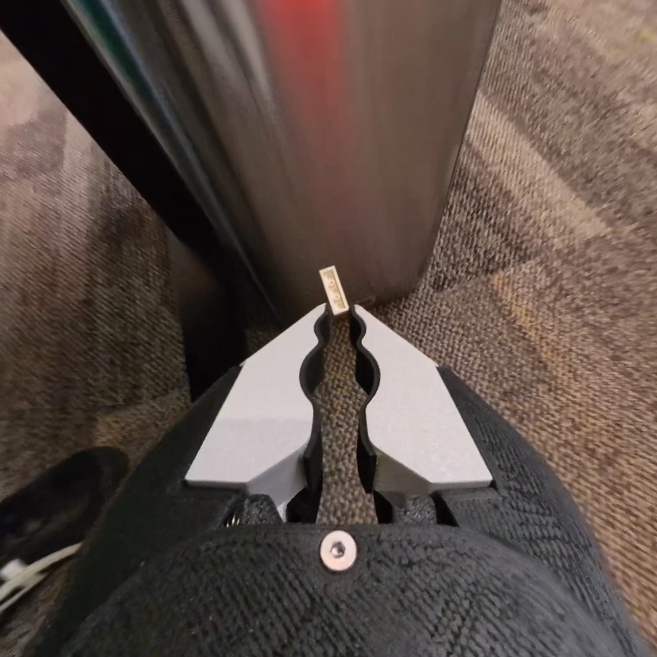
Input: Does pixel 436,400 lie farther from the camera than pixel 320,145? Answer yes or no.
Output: No
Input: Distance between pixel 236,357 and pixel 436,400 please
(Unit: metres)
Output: 0.324 m
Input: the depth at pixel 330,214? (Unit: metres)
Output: 0.245 m
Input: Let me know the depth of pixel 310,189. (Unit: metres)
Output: 0.221 m
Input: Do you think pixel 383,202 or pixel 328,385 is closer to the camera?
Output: Pixel 383,202
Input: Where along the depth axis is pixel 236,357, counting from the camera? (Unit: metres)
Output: 0.374 m
